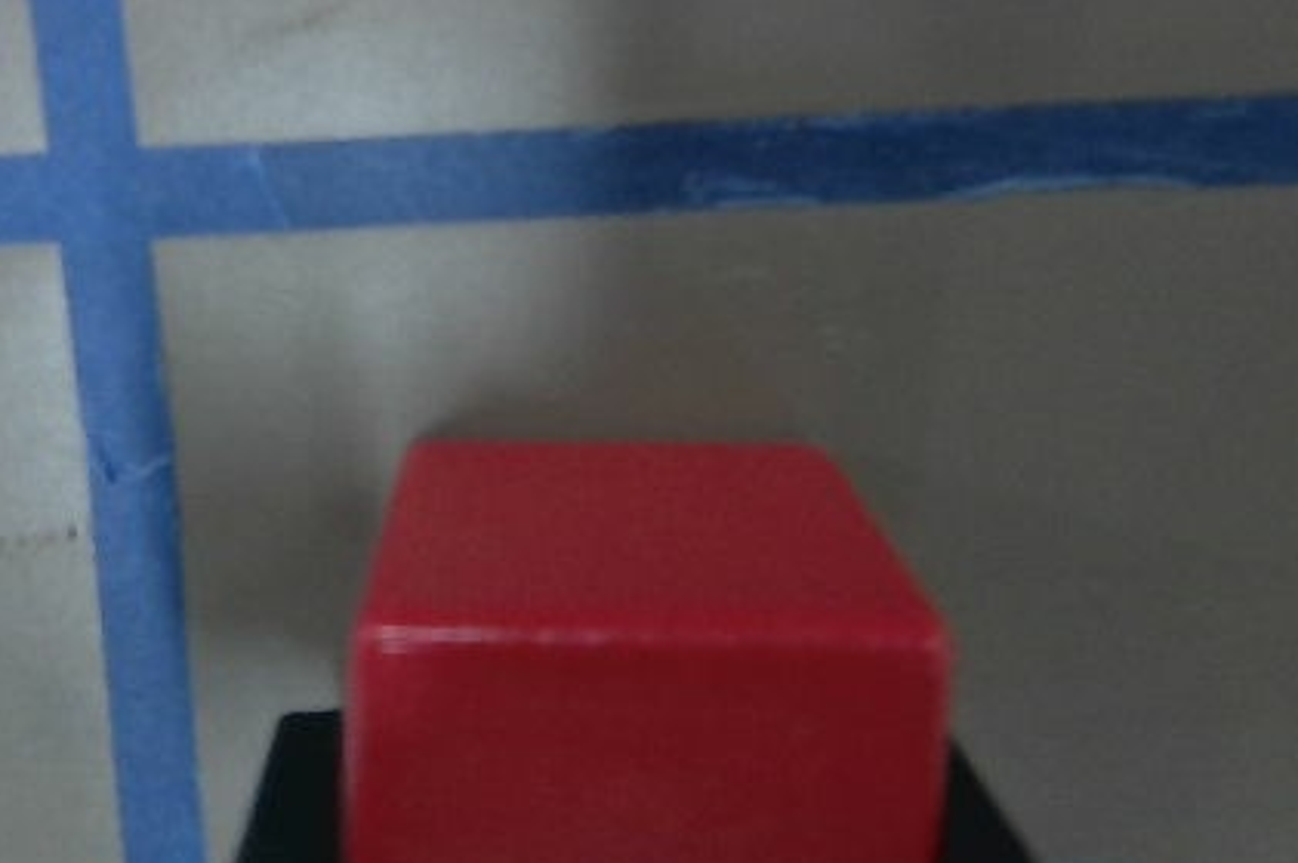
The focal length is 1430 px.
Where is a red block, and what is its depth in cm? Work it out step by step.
Position in the image: (649, 710)
Opposite edges: (349, 722), (944, 722)
Span in the image = 944 − 349 = 595 px
Real span ≈ 4.8 cm
Distance from the camera = focal length × real span ÷ span in the image = 1430 × 4.8 ÷ 595 = 11.5 cm
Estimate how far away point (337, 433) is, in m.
0.17
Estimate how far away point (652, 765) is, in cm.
11.6
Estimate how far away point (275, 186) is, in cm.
16.0
